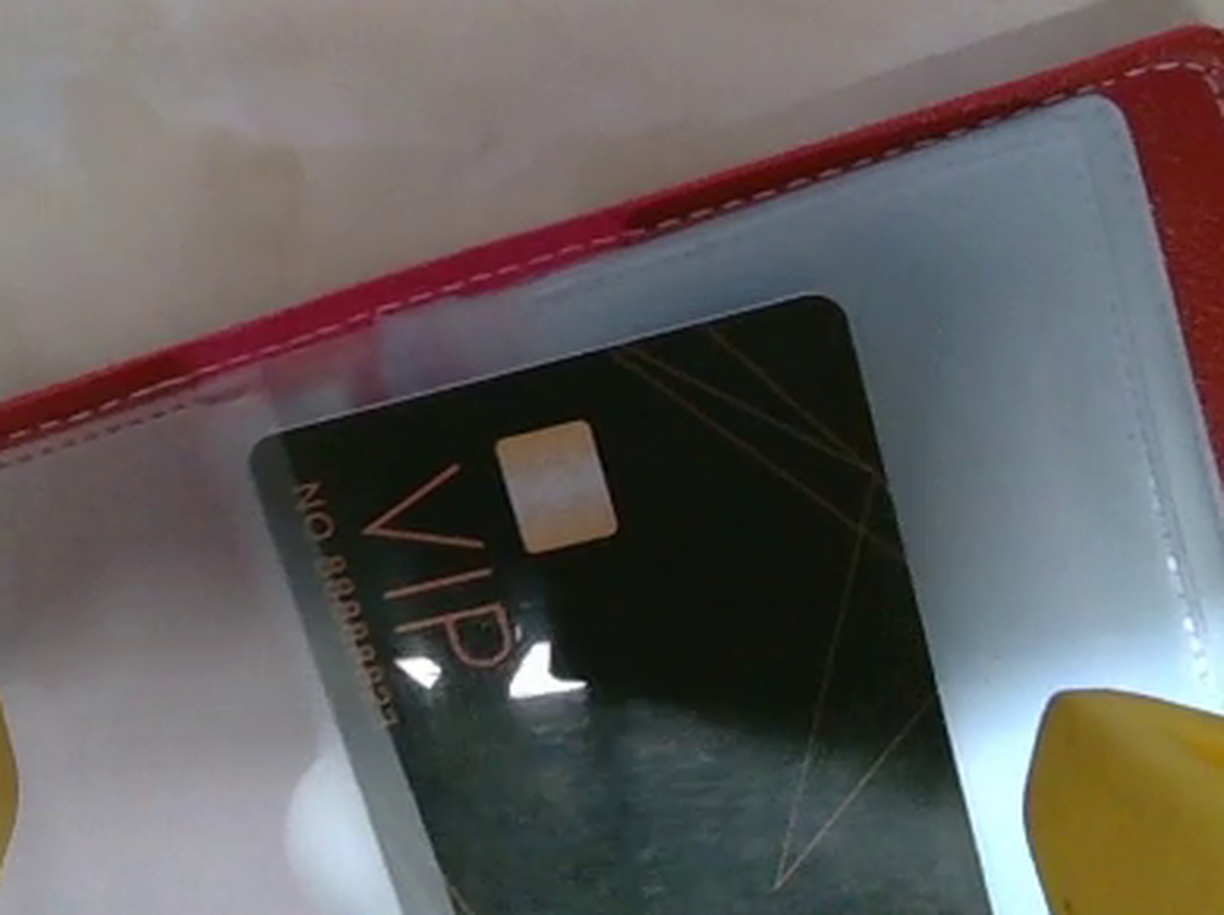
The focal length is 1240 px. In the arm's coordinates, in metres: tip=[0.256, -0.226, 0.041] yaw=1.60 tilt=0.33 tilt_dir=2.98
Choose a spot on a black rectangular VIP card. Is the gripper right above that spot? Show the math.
Black rectangular VIP card: pixel (605, 580)
Going straight down, the gripper lands at: (506, 635)
Offset right in the image: about 0.009 m
Offset up in the image: about 0.006 m
Image right, in the arm's axes = (cos(yaw), sin(yaw)) = (cos(1.60), sin(1.60)) = (-0.029, 1.000)
Image up, in the arm's axes = (-sin(yaw), cos(yaw)) = (-1.000, -0.029)
Move = offset right * image right + offset up * image up = 0.009 * (-0.029, 1.000) + 0.006 * (-1.000, -0.029) = (-0.006, 0.009) m
Target = tip + move = (0.256, -0.226) + (-0.006, 0.009) = (0.250, -0.217) m
Length of the move = sqrt((-0.006)^2 + 0.009^2) = 0.011 m
Lined up (within 0.02 m)? 0.011 < 0.02, so yes
